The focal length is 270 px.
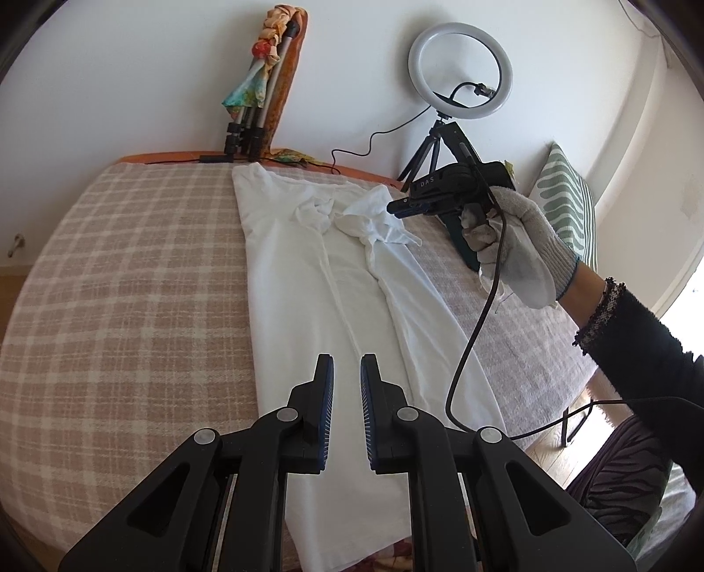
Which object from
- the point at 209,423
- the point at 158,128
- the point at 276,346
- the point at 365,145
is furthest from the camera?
the point at 365,145

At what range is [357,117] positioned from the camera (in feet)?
1.656

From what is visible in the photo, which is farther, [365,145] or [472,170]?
[365,145]

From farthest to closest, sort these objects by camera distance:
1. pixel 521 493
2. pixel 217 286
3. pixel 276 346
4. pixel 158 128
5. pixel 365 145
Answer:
pixel 365 145
pixel 158 128
pixel 217 286
pixel 276 346
pixel 521 493

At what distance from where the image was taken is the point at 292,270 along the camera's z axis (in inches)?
10.31

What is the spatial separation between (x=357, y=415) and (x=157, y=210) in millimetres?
330

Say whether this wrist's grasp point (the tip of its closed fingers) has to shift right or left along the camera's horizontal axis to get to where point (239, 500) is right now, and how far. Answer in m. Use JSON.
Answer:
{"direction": "left", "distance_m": 0.023}

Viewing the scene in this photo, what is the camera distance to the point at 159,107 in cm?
33.7

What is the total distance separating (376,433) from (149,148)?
24.54 inches

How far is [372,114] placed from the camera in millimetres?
508

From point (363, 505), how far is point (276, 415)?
0.122 m

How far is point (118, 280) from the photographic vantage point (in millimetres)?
189

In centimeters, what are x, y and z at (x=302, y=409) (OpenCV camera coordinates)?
(-1.4, 3.8, 8.0)

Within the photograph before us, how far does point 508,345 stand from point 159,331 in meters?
0.394

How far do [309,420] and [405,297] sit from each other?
23.8 cm

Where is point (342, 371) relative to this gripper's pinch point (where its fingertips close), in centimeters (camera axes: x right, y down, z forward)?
(-0.4, 2.7, 7.6)

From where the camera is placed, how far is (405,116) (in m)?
0.529

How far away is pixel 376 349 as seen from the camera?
0.235m

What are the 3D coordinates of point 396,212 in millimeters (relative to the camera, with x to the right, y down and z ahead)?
(65, -105, 342)

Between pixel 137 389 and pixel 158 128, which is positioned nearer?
pixel 137 389

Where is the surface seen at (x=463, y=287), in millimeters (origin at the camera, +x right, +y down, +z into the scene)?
(170, -6, 370)

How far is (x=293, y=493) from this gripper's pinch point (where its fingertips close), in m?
0.095

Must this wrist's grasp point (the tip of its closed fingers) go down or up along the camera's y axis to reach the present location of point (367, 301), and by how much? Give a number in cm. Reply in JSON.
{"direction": "up", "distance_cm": 2.5}

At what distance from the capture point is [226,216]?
1.009 ft

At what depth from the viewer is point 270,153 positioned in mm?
484

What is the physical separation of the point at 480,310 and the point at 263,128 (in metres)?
0.487

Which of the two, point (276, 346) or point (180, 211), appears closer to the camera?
point (276, 346)
